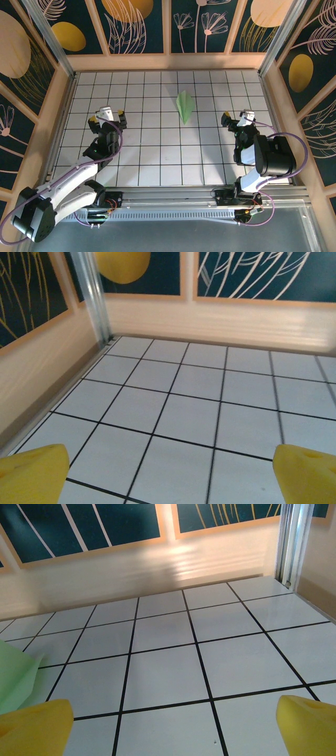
hand lateral shift for the green paper at (16,677) (cm; count right as positive)	-21.7
